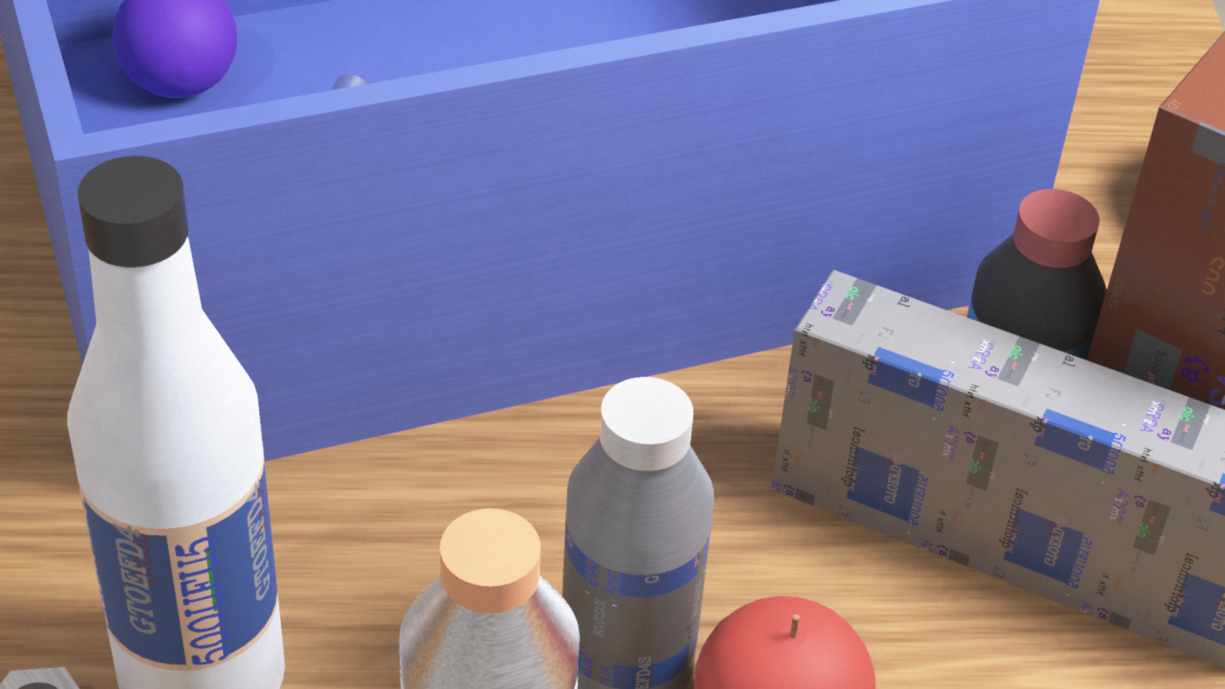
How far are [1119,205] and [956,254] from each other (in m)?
0.121

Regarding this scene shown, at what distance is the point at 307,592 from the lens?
2.673 feet

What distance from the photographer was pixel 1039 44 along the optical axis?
84.5cm

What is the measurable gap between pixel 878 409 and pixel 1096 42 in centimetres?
36.0

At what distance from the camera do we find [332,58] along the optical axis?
3.417ft

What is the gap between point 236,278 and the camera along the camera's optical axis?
78.8cm

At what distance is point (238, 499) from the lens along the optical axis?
694 millimetres

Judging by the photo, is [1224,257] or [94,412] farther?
[1224,257]

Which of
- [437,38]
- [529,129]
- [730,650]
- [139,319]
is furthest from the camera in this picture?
[437,38]

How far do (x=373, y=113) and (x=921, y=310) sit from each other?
21.7cm

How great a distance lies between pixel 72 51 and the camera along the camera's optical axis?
3.400 feet

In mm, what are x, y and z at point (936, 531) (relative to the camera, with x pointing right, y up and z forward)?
(125, -72, 832)

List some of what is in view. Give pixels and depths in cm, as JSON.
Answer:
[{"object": "bottle", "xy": [169, 453], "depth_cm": 66.6}]

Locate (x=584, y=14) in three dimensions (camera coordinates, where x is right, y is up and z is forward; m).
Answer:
(-0.014, 0.164, 1.076)

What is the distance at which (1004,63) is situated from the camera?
0.846 m

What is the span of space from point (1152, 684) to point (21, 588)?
1.389ft

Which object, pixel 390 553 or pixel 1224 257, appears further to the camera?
pixel 390 553

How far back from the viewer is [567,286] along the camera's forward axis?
2.787 feet
